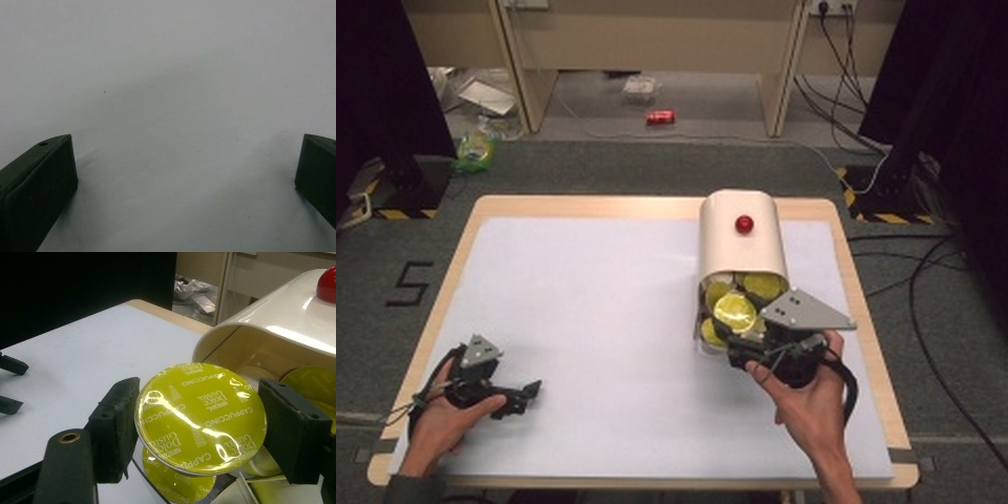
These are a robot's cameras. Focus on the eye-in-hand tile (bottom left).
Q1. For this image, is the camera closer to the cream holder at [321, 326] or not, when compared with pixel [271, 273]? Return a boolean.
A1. true

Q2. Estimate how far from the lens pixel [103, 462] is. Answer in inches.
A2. 2.8 in

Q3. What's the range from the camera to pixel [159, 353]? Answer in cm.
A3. 46.7 cm

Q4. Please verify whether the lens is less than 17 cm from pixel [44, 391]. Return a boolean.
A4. false

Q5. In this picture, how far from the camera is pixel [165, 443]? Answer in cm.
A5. 7.4 cm

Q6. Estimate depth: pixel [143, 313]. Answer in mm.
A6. 602 mm

